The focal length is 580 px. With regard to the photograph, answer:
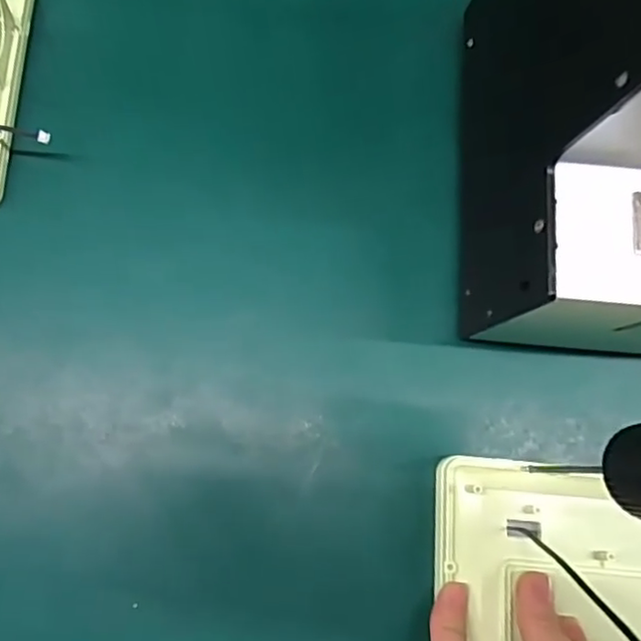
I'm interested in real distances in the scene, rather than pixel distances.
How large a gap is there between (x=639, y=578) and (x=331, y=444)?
0.144m

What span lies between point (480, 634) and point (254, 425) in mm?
132

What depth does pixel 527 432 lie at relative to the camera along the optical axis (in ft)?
1.010

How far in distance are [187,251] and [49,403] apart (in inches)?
4.11

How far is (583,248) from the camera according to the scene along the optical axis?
0.245 meters

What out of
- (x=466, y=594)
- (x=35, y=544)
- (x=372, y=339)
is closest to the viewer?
(x=35, y=544)

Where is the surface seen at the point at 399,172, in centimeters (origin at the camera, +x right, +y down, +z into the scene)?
(3.7, -7.7, 32.3)

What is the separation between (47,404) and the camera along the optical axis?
26.1cm

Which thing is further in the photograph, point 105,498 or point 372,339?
point 372,339

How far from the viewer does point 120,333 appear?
281mm

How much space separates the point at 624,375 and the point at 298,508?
0.554 feet

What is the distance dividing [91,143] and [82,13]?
0.266ft

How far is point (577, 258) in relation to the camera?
0.243m

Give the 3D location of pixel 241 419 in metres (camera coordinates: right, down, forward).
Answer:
(-0.041, 0.048, 0.279)

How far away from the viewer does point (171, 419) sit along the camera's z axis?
0.270m

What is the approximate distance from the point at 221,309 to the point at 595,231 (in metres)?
0.161

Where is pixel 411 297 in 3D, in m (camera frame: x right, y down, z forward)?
(0.042, -0.011, 0.311)

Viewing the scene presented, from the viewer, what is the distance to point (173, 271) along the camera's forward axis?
293mm

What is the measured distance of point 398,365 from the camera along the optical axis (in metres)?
0.302

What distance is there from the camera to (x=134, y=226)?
29.6 centimetres

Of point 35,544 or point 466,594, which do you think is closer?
point 35,544

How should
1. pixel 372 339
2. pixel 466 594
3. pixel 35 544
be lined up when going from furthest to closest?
pixel 372 339
pixel 466 594
pixel 35 544

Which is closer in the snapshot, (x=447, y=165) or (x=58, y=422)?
(x=58, y=422)
